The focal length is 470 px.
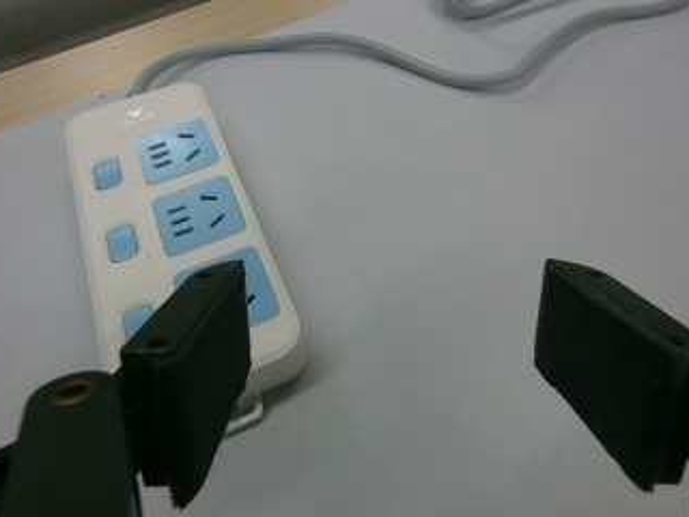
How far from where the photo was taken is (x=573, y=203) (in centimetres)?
23.2

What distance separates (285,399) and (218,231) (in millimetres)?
73

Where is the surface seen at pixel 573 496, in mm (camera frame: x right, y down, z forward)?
(82, 85, 163)

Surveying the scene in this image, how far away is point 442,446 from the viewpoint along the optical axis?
0.174 m

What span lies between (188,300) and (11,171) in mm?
242

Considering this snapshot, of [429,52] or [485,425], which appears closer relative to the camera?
[485,425]

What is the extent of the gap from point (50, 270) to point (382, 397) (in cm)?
16.7

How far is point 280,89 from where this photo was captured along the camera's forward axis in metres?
0.286

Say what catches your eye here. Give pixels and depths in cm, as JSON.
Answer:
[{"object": "strip", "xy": [184, 216], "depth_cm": 19.9}]

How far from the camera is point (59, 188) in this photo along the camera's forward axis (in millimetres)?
252

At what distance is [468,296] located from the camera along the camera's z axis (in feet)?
0.678

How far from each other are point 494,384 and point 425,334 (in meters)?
0.034

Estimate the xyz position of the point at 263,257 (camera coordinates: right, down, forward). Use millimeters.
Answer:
(-32, 0, 187)

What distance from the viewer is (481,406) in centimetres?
18.1

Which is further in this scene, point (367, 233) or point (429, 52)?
point (429, 52)

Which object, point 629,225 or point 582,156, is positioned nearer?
point 629,225

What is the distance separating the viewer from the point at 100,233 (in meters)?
0.198

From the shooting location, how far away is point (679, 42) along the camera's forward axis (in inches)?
12.00
